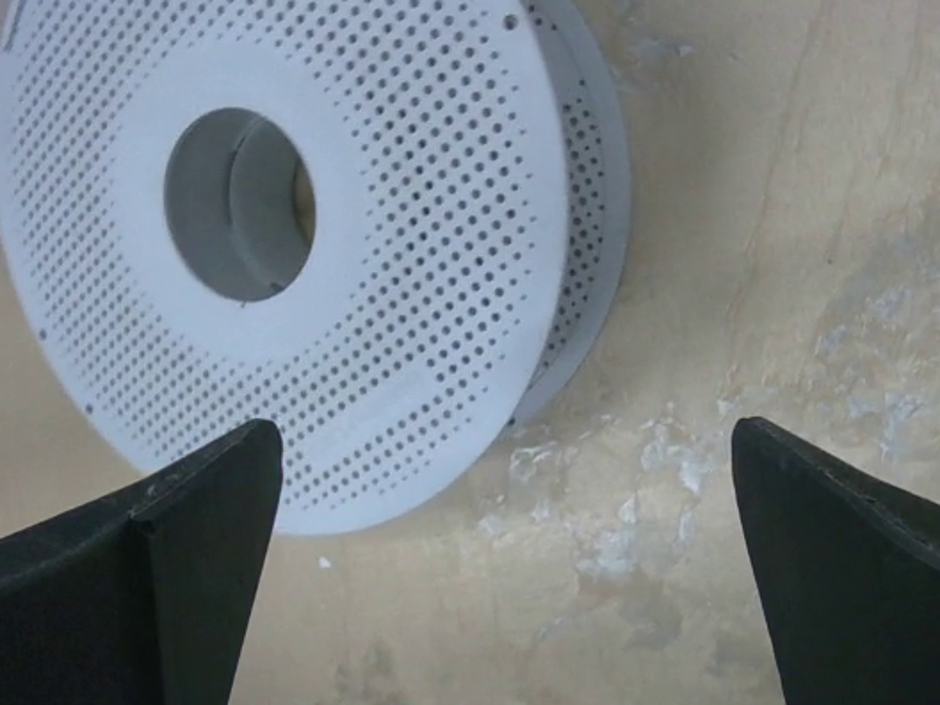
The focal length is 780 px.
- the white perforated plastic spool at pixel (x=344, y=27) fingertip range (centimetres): 11.4
